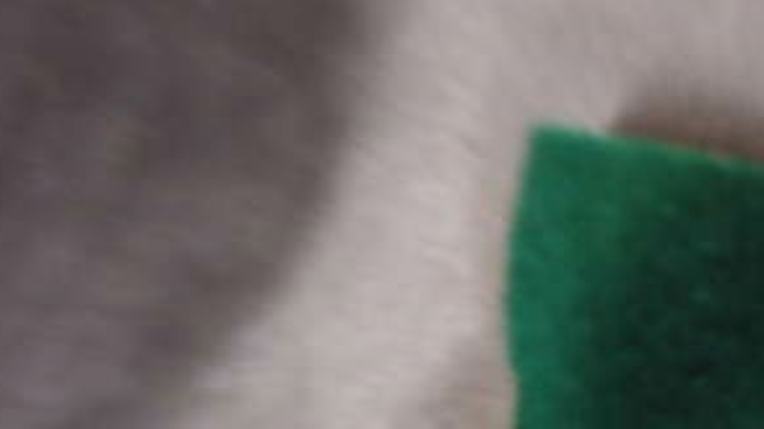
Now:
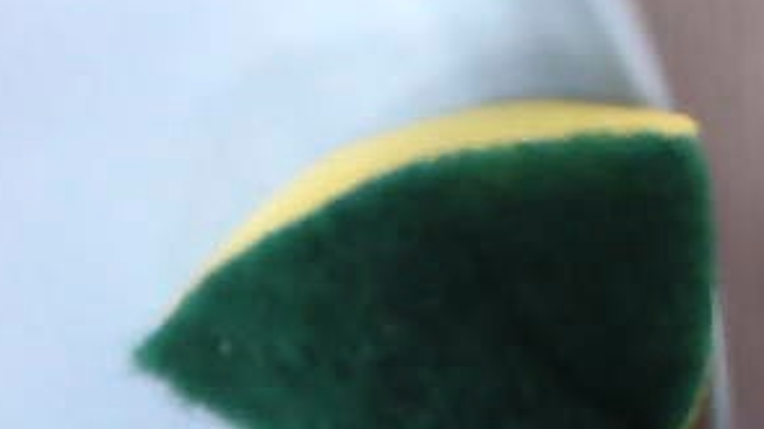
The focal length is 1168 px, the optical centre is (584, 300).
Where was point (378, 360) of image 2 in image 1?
moved
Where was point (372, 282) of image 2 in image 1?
moved
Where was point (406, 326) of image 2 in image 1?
moved
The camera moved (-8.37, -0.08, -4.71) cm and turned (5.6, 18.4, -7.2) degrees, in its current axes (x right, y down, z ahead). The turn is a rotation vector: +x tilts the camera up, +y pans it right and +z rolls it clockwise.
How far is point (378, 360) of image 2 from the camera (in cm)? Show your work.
In image 1: it moved, so can't triangulate
Estimated depth ~ 11.7 cm
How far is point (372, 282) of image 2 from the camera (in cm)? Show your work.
In image 1: it moved, so can't triangulate
Estimated depth ~ 12.1 cm
